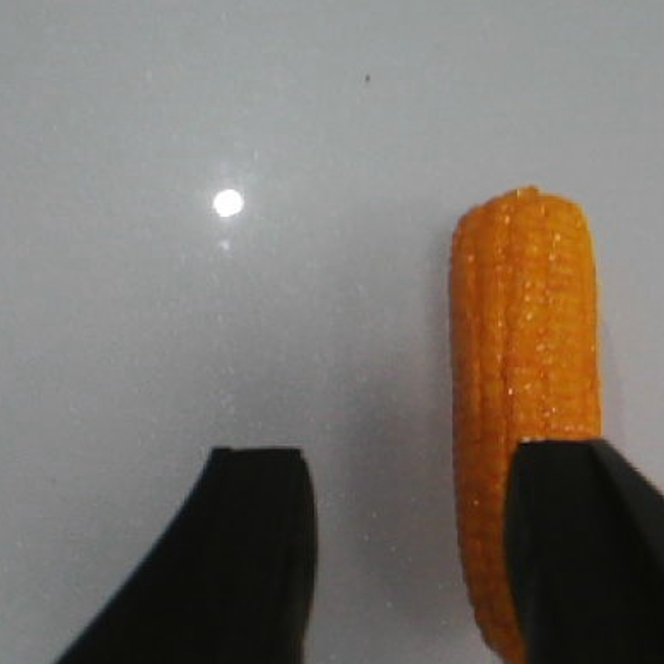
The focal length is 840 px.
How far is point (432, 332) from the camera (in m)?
0.277
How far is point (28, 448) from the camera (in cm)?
26.3
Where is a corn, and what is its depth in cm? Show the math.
Location: (524, 349)
Edges: (455, 435), (600, 431)
Span in pixels = sqrt((600 - 455)**2 + (435 - 431)**2) = 145 px
True span ~ 3.9 cm
Distance = focal length * true span / span in pixels = 840 * 3.9 / 145 = 22.6 cm
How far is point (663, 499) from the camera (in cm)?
9.5
